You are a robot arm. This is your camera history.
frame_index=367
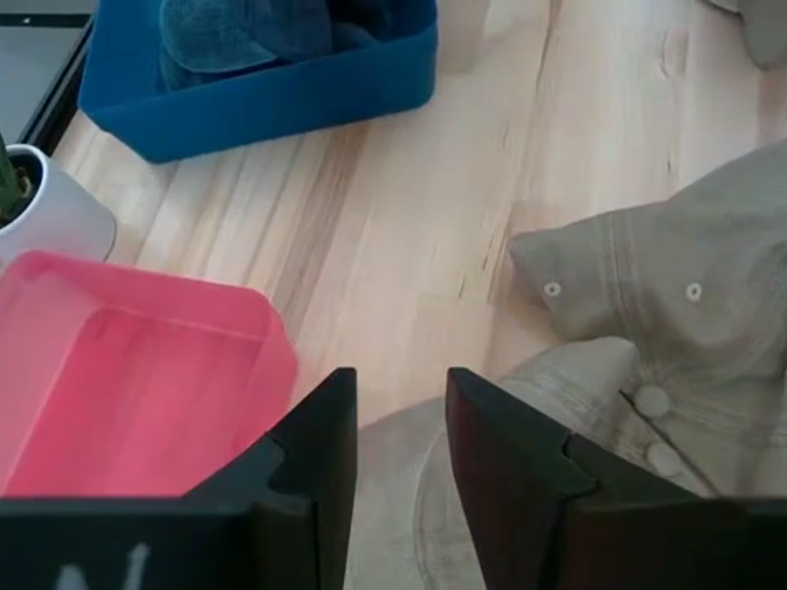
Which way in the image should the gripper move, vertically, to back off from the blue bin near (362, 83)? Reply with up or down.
down
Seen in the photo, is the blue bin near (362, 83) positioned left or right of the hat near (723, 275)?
left
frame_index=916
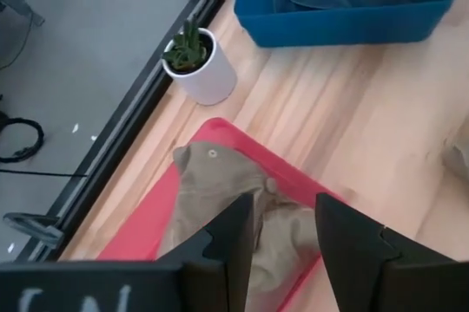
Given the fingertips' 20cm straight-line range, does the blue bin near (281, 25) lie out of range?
yes
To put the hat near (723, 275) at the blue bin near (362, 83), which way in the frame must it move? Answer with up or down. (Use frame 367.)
up
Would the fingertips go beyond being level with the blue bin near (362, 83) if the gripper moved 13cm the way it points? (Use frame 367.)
no
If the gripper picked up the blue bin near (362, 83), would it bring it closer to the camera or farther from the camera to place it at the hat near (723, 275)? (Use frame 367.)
closer
